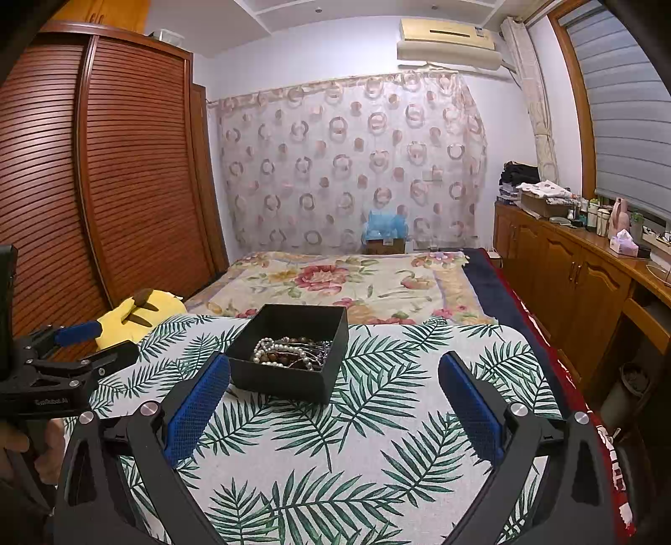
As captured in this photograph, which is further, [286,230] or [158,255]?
[286,230]

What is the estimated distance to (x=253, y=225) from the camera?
7.459ft

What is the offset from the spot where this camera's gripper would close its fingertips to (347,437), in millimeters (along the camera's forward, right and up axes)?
(99, 12, -120)

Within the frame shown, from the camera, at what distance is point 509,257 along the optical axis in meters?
1.669

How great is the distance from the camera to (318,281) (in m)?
1.254

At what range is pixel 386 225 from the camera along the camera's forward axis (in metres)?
2.038

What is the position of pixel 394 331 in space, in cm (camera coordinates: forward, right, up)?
(36.9, 8.8, -7.2)

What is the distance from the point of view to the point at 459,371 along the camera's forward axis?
0.091 meters

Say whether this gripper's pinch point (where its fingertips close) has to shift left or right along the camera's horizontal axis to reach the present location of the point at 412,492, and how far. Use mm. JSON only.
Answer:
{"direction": "right", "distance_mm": 67}

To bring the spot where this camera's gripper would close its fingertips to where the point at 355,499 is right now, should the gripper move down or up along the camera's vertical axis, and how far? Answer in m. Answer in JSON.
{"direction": "down", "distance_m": 0.150}

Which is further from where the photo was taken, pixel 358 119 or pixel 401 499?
pixel 358 119

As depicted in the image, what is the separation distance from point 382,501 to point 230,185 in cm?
246.3

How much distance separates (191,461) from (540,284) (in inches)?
69.99

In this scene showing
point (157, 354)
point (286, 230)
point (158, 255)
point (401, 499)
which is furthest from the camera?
point (286, 230)

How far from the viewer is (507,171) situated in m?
1.605

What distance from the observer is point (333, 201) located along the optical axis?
2087mm

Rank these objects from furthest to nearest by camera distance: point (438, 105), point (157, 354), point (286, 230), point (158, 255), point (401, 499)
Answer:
point (286, 230) → point (438, 105) → point (158, 255) → point (157, 354) → point (401, 499)

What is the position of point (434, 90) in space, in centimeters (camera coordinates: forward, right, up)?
(153.4, 80.6, 154.5)

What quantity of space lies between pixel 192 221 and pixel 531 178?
2333 mm

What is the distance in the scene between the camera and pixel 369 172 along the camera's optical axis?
1951 mm

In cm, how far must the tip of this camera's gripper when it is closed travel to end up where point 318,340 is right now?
24.9

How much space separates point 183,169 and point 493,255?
231.0 centimetres

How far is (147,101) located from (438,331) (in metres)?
1.418

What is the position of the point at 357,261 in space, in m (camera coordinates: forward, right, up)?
(1.414, 0.129, 0.118)

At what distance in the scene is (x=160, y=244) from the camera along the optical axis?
0.989 meters

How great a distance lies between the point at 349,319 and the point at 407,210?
4.727 feet

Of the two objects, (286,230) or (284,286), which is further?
(286,230)
